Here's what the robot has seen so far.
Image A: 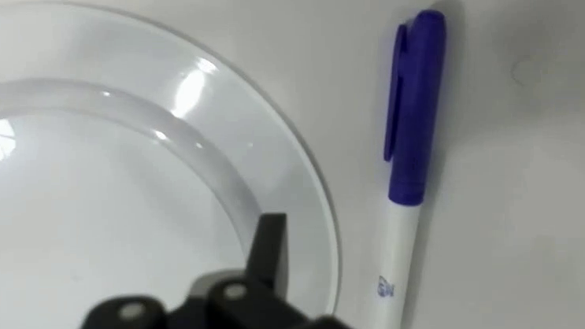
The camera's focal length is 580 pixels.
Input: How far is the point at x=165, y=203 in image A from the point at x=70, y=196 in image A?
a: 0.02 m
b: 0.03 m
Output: b
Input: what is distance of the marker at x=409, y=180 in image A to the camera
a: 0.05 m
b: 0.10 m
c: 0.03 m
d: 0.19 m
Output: d
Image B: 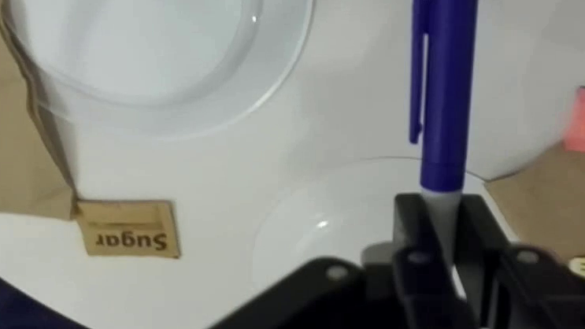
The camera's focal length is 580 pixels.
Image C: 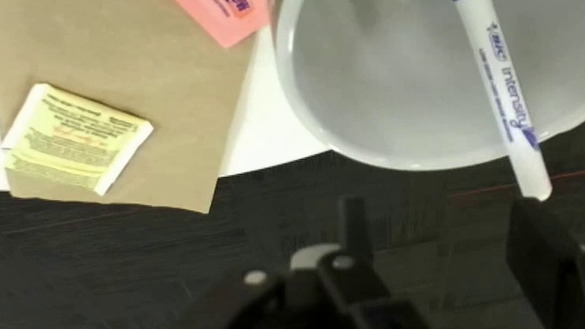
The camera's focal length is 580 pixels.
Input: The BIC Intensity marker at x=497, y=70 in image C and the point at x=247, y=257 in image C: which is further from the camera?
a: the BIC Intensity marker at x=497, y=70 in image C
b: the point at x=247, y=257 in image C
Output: b
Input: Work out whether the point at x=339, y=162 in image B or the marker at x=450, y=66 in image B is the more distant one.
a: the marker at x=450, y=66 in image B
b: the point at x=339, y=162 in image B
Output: b
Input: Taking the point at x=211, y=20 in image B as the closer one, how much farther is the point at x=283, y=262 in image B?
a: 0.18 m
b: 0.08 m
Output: b
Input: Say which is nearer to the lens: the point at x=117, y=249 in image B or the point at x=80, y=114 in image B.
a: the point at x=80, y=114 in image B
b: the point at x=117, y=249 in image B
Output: a
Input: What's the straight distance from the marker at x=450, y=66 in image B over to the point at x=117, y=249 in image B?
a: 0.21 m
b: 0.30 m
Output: b
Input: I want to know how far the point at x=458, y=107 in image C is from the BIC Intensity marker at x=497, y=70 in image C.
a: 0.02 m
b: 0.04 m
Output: b
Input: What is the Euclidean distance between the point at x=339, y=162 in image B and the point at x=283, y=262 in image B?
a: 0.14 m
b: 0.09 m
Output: b
